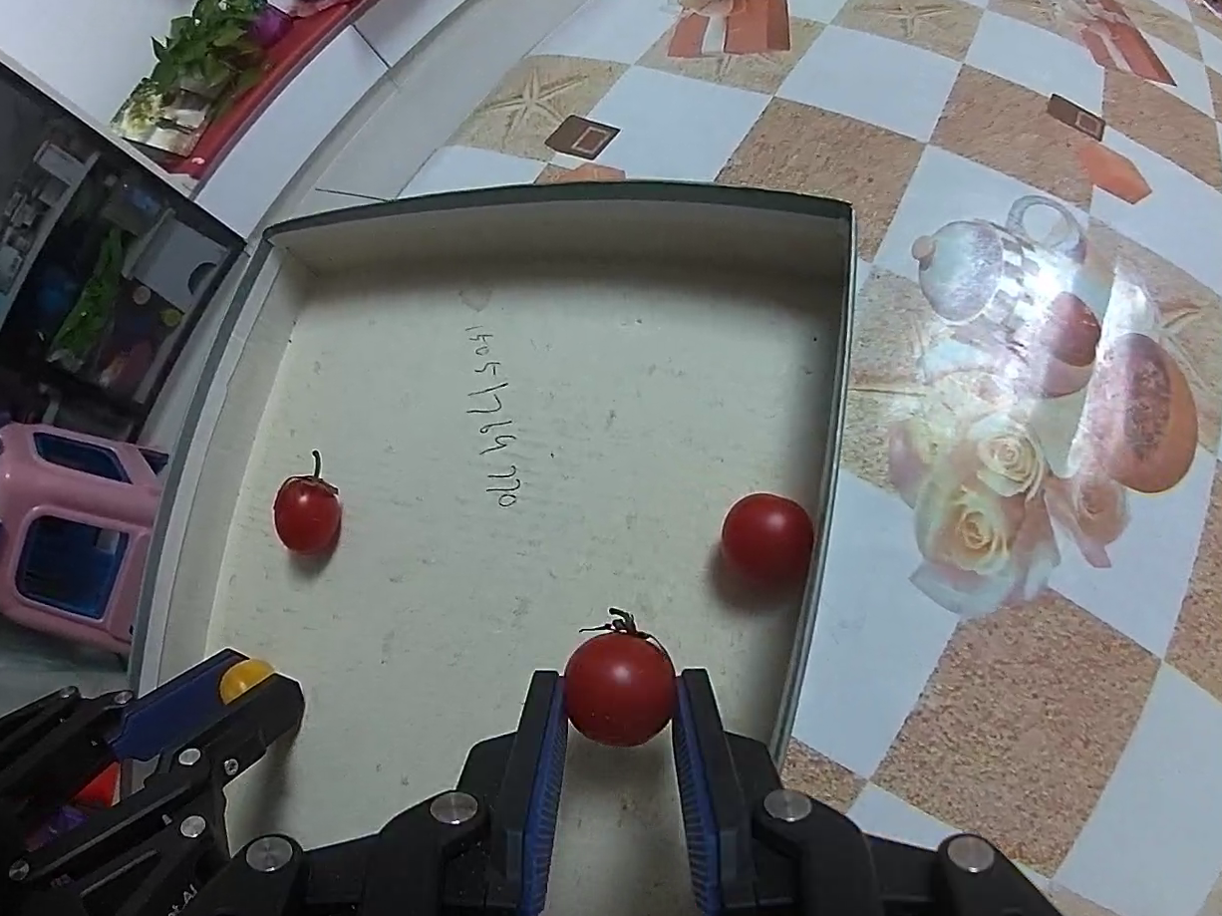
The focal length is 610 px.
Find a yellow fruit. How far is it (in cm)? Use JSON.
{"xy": [240, 677], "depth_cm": 16.6}
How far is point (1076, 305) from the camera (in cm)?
13.8
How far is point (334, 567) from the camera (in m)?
0.183
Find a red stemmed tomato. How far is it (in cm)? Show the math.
Position in the image: (622, 673)
Edge pixels: (577, 649), (665, 725)
Apparent span = sqrt((665 - 577)^2 + (725 - 649)^2) = 116 px
Real span ≈ 2.3 cm
Distance from the camera = focal length * real span / apparent span = 610 * 2.3 / 116 = 12.1 cm
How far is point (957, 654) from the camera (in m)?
0.134
